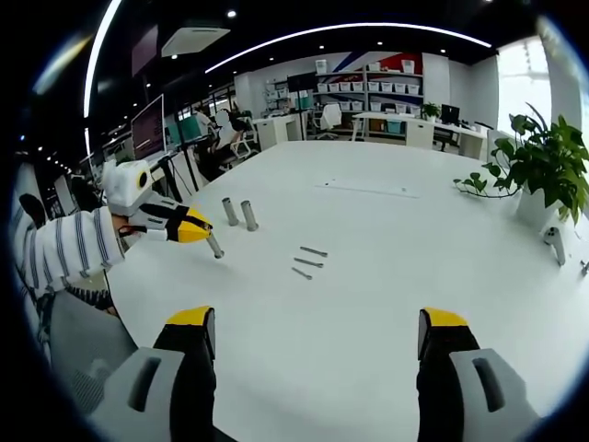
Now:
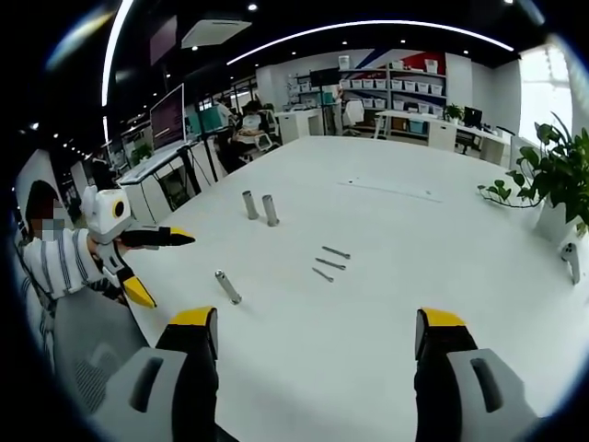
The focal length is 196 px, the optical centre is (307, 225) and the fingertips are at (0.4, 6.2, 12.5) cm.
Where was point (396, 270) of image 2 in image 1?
[373, 265]
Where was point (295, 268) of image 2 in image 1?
[275, 270]
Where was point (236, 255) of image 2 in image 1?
[217, 261]
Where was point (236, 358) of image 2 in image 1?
[229, 360]
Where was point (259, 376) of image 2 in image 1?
[252, 376]
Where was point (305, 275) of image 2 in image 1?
[285, 276]
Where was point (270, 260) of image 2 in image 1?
[250, 263]
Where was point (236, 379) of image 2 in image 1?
[231, 382]
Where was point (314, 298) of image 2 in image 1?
[294, 297]
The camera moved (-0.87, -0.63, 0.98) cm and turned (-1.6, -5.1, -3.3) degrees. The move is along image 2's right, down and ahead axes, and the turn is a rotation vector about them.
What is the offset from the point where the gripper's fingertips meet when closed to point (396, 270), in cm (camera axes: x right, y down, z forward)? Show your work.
Same point in image 1: (373, 265)
Lens distortion: small
Without the rotation = (373, 265) rotated by (1.6, 5.1, 3.3) degrees = (390, 265)
Disparity in x = 390 - 396 = -6 px, too small to triangulate
Depth ~ 27.3 cm
Right of the camera ~ 13.7 cm
Down from the camera ~ 6.9 cm
From the fingertips = (right, down, depth) - fingertips = (13.7, 6.9, 27.3) - (0.4, 6.2, 12.5) = (13.3, 0.7, 14.8) cm
Is that point where the fingertips would close? no
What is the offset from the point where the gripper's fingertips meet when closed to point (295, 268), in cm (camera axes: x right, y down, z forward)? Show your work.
Same point in image 1: (275, 270)
Lens distortion: small
Without the rotation = (275, 270) rotated by (1.6, 5.1, 3.3) degrees = (290, 262)
Disparity in y = 262 - 268 = -6 px, too small to triangulate
Depth ~ 30.4 cm
Right of the camera = (x - centre x) * depth / focal length = (295 - 307) * 30.4 / 196 = -1.9 cm
Down from the camera = (y - centre y) * depth / focal length = (268 - 225) * 30.4 / 196 = 6.7 cm
From the fingertips = (right, down, depth) - fingertips = (-1.9, 6.7, 30.4) - (0.4, 6.2, 12.5) = (-2.3, 0.5, 17.9) cm
Is that point where the fingertips would close? no
